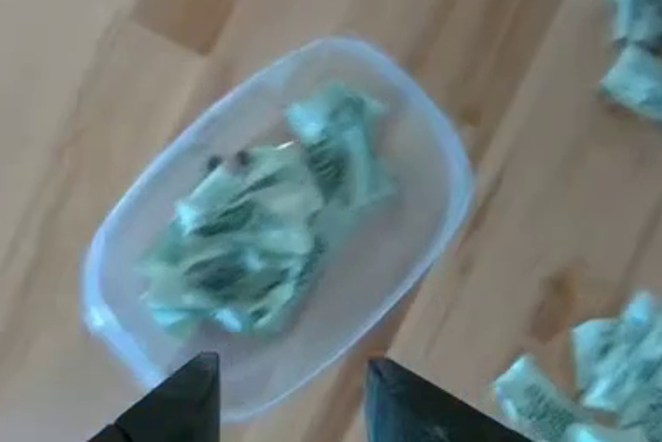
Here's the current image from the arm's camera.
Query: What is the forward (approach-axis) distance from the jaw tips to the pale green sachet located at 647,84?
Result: Still 18.2 centimeters.
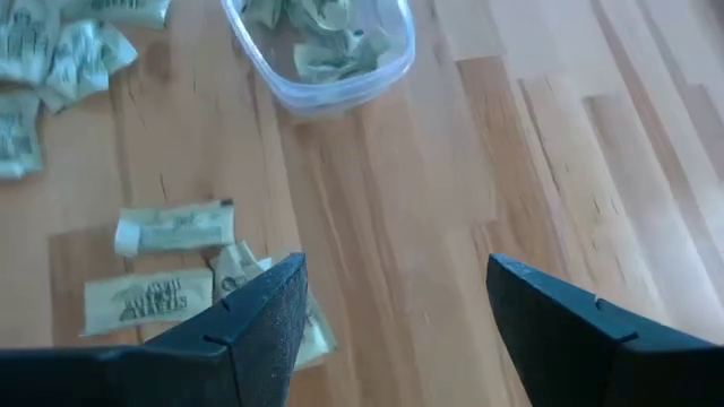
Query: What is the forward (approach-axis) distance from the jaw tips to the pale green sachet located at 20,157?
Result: Still 10.2 centimeters.
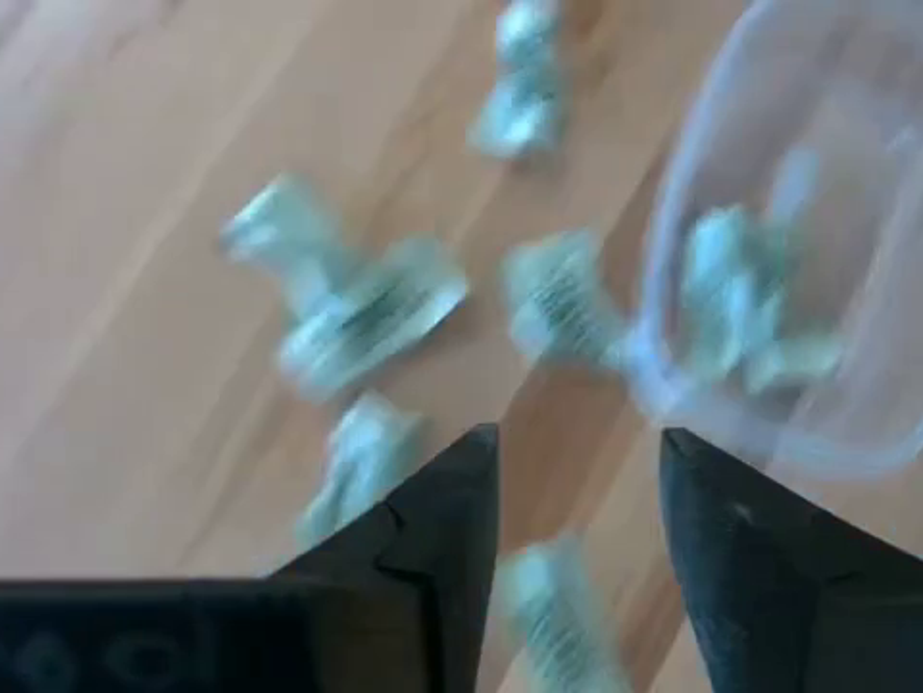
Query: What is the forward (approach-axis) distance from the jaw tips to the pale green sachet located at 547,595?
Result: Still 7.0 centimeters.
